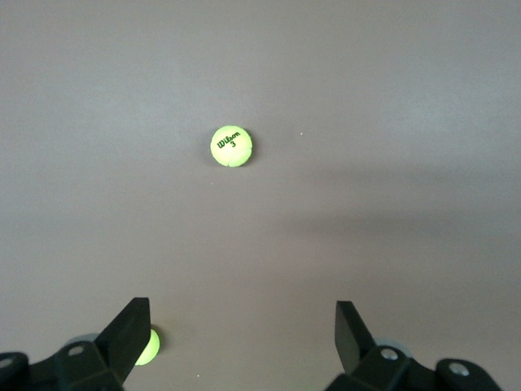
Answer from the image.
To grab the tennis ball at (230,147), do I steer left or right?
left
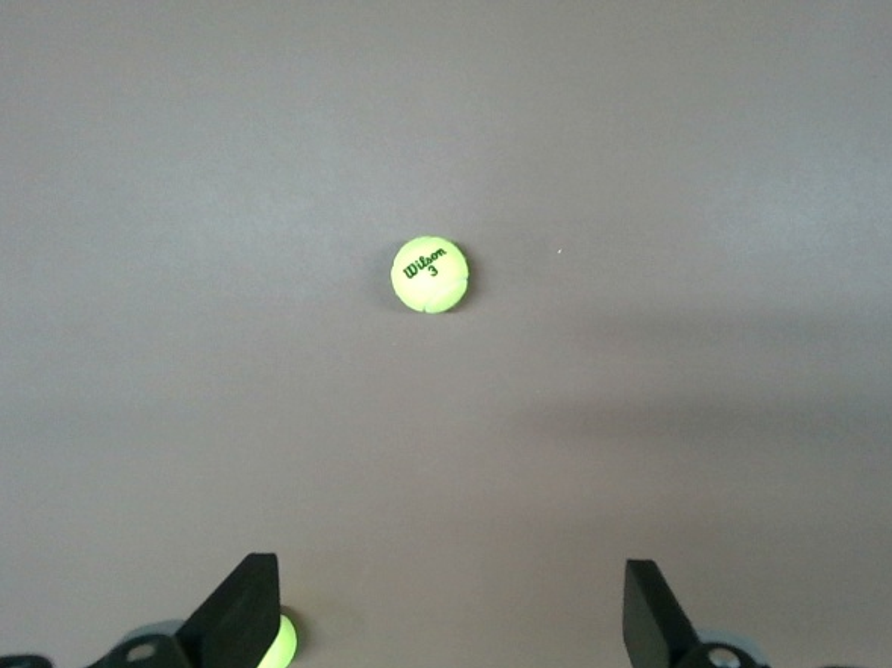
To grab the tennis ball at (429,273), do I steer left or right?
left
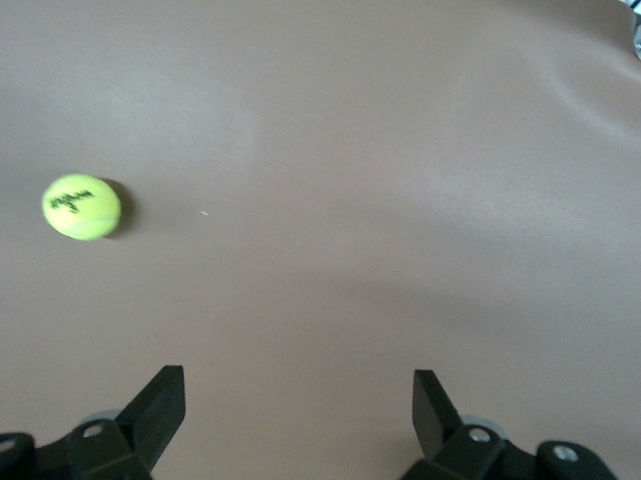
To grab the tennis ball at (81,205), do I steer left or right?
left
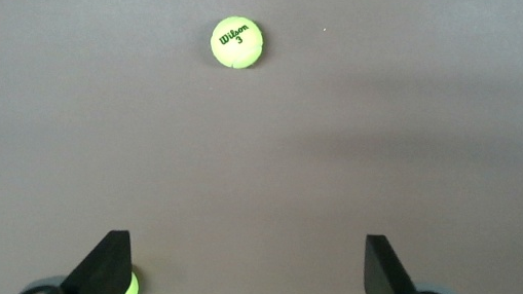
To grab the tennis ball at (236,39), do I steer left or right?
left
